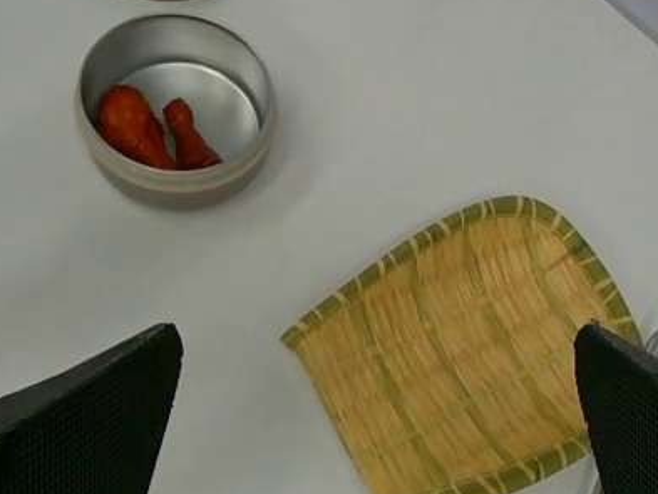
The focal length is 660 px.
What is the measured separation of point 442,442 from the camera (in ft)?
1.246

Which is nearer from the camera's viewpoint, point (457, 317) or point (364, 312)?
point (364, 312)

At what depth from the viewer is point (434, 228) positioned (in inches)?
16.12

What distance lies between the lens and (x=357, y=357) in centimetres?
38.5

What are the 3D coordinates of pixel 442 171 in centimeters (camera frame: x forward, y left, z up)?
(46.4, -8.2, 5.4)

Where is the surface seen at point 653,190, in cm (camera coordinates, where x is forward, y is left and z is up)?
(49.2, -25.4, 4.5)

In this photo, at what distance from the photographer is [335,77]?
1.557 ft

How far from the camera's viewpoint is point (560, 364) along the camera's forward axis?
0.418 m

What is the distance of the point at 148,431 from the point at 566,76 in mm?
477

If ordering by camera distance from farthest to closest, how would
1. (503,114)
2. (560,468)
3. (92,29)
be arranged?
(503,114), (92,29), (560,468)

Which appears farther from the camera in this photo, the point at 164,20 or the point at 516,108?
the point at 516,108

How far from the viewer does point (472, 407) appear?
0.398 meters

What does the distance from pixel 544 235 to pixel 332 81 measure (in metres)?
0.185

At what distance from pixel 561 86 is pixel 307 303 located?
0.275 metres

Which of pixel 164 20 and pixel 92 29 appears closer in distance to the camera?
pixel 164 20

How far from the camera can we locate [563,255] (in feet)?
1.409

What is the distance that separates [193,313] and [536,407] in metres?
0.220

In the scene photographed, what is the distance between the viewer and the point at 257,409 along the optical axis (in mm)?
388

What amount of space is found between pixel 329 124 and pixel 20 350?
0.778 feet

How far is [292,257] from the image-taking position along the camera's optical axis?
16.66 inches

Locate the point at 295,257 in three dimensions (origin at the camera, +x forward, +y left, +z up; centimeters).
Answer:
(42.4, 2.1, -0.6)

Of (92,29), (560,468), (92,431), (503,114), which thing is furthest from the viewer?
(503,114)

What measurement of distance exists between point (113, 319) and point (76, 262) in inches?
1.62
